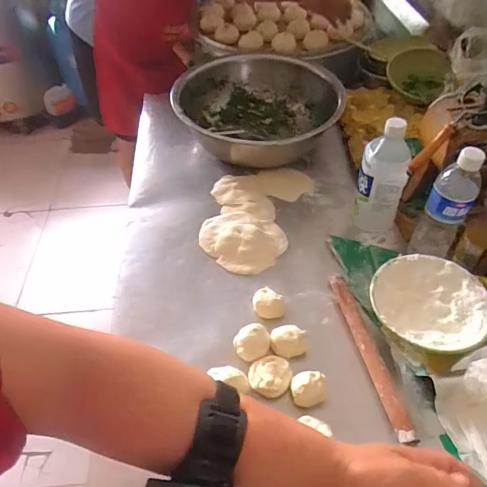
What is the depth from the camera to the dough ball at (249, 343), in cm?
63.6
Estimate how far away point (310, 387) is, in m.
0.570
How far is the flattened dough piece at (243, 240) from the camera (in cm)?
79.2
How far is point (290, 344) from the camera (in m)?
0.621
